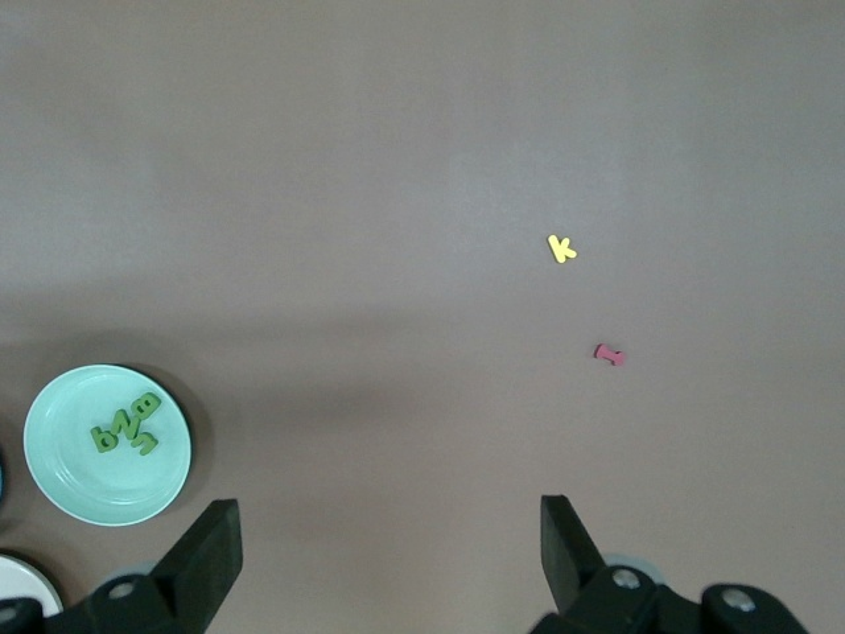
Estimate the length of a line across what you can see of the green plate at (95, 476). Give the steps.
True size ≈ 19.6 cm
Edges: (107, 365), (107, 525)
Apparent size = 525 - 365 = 160 px
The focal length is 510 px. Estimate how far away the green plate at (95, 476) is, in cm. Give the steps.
Distance = focal length · true size / apparent size = 510 · 19.6 / 160 = 62.5 cm
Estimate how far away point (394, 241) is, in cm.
59.0
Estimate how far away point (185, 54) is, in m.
0.569
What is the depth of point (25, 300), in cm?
60.5
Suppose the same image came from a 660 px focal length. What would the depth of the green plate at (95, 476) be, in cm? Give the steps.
Distance = focal length · true size / apparent size = 660 · 19.6 / 160 = 80.9 cm
